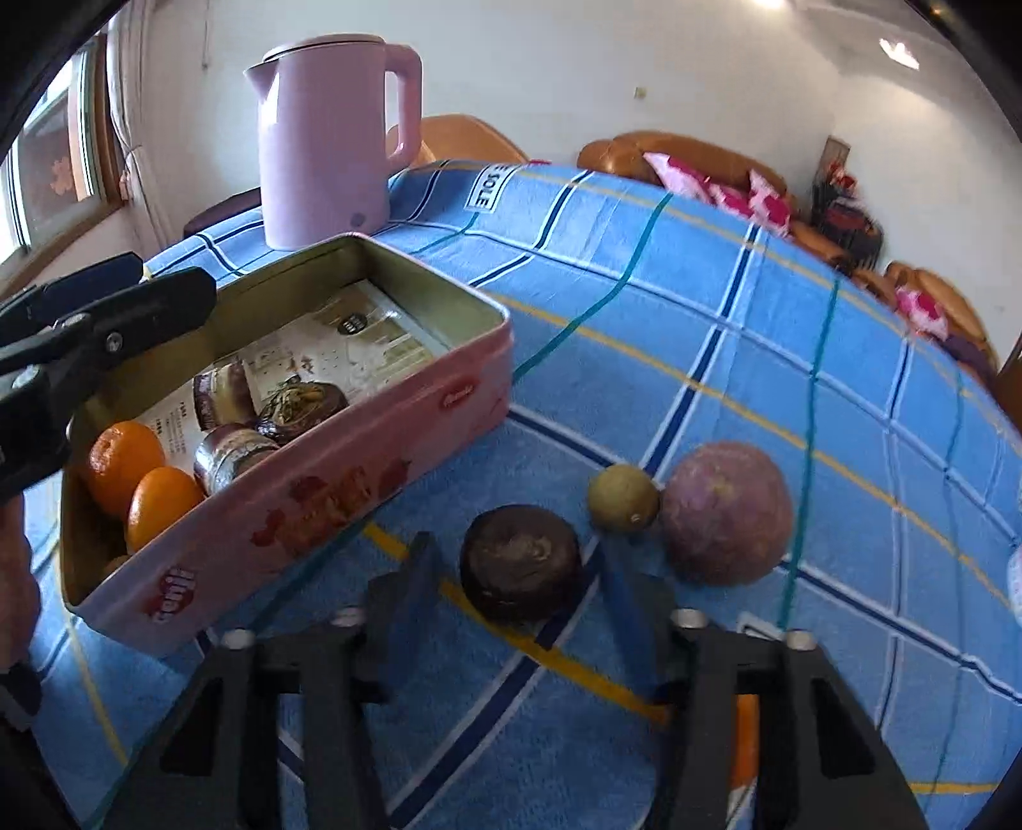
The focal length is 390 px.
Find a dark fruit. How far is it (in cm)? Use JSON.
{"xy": [521, 562], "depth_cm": 10.7}
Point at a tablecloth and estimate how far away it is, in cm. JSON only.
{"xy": [703, 288], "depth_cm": 24.6}
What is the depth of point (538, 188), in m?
0.292
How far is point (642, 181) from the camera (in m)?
1.754
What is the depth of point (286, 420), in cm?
13.3
